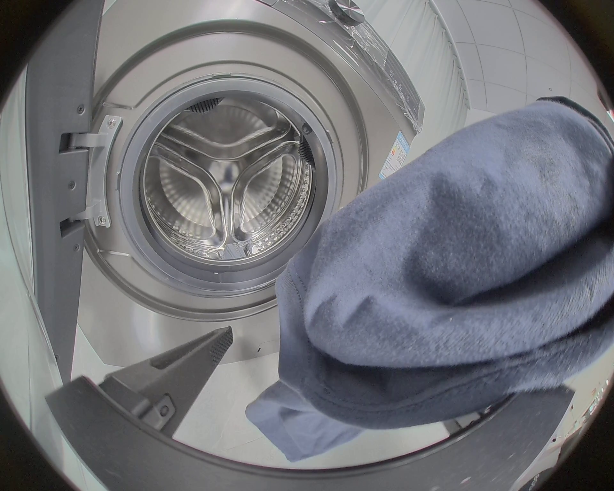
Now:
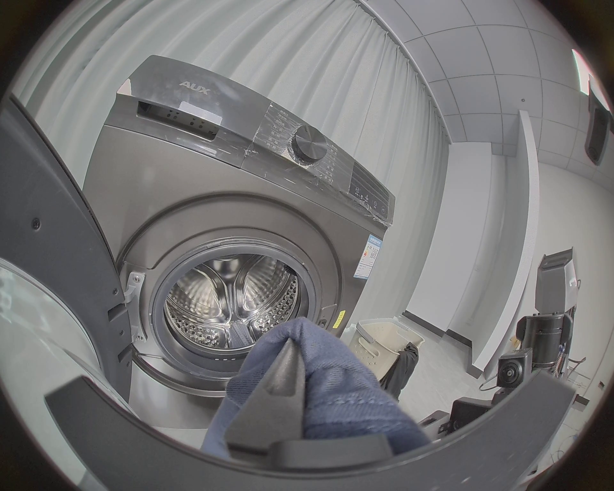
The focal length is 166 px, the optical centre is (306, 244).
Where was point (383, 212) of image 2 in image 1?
[414, 112]
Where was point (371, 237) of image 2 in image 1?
[400, 135]
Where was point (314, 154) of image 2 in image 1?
[352, 16]
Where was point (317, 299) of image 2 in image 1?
[338, 192]
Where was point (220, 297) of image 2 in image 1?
[215, 214]
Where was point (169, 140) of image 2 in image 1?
out of view
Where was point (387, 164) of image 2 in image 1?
hidden
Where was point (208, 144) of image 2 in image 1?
out of view
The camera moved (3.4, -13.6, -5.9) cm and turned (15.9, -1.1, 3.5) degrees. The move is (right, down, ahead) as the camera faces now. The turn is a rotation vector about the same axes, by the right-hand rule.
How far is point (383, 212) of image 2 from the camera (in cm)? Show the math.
In image 1: (414, 112)
Lens distortion: too large to triangulate
Depth ~ 37.6 cm
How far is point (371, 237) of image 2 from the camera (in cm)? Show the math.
In image 1: (400, 135)
Lens distortion: too large to triangulate
Depth ~ 38.5 cm
